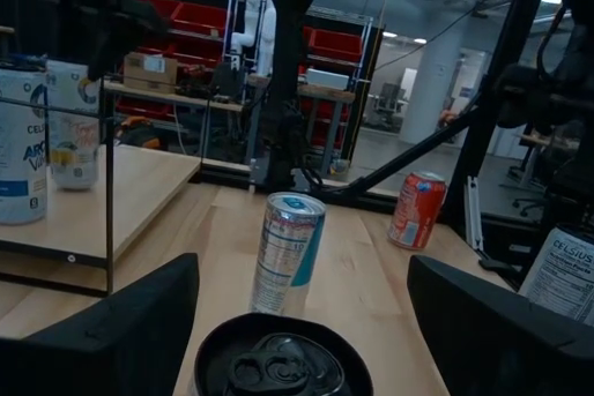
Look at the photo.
(1) nearest to the jaws — the blue-and-silver can at (295, 211) or the black can at (277, 367)? Reply in plain English.
Solution: It's the black can that's closer.
(2) Where do I need to move, side to side and up and down, to be pointing at the white can at (7, 124)? Reply in plain English.
Solution: Go 10.2 in to the left and 0.6 in up.
(3) How far is the white can at (7, 124) in front of your fingers, counting only the gripper's forward direction? Reply in plain English.
Solution: Approx. 9.7 in.
